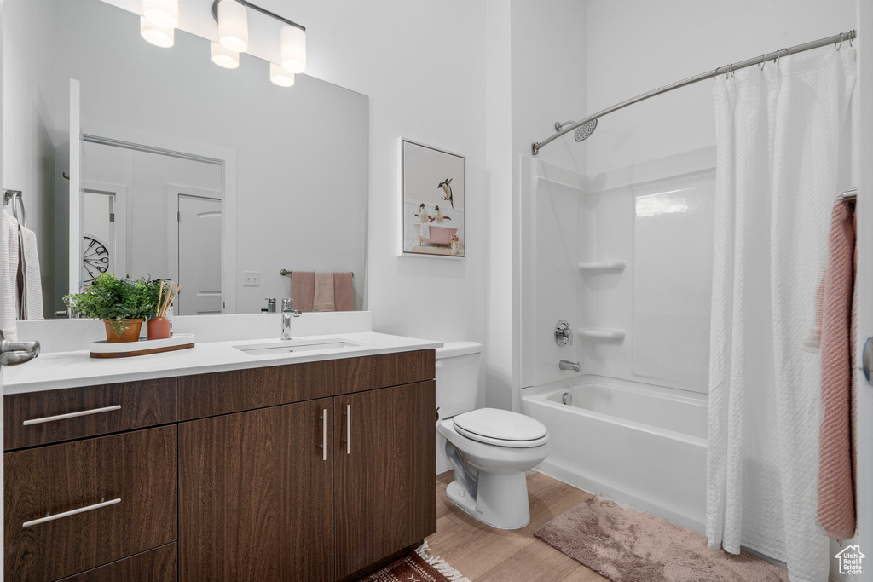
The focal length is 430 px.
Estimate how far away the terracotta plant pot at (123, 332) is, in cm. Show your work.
Edges: (103, 321), (143, 320)
Actual size ≈ 12.2 cm
Size in pixels = √((143 − 103)² + (321 − 320)²) = 40 px
Depth = focal length × actual size ÷ size in pixels = 430 × 12.2 ÷ 40 = 131.2 cm
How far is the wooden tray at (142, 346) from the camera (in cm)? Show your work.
Edges: (90, 350), (194, 341)
Actual size ≈ 30.9 cm
Size in pixels = √((194 − 90)² + (350 − 341)²) = 104 px
Depth = focal length × actual size ÷ size in pixels = 430 × 30.9 ÷ 104 = 127.8 cm
